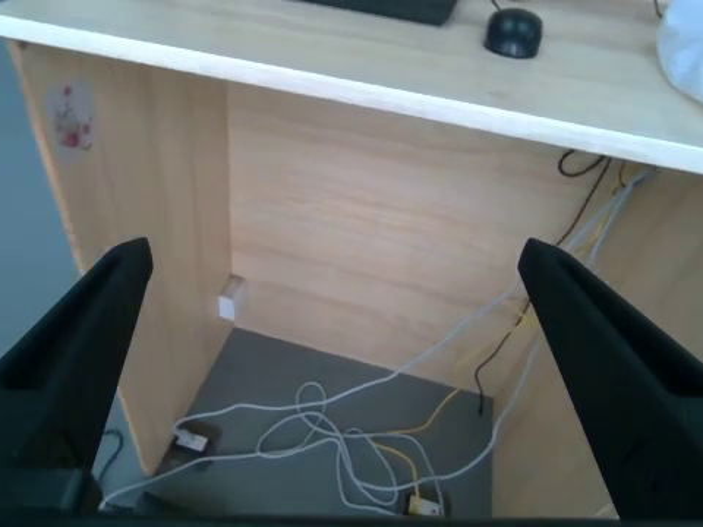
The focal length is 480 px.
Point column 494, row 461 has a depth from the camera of 117.7 cm.
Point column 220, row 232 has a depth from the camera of 105.5 cm.
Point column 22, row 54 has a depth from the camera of 41.3 cm.
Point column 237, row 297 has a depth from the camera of 120.1 cm.
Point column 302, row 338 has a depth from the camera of 133.6 cm.
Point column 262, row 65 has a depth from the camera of 35.1 cm.
